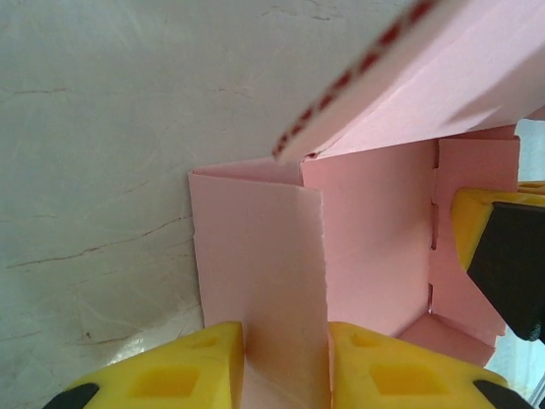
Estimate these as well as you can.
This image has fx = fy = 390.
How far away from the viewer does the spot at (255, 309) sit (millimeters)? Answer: Looks like 91 millimeters.
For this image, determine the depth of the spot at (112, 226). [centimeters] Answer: Around 8.9 centimeters.
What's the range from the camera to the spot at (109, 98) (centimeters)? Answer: Maybe 8.5 centimeters.
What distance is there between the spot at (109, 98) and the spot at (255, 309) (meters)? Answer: It's about 0.058 meters.
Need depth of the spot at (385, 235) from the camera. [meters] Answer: Its depth is about 0.176 meters.
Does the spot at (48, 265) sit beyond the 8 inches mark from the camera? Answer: No.
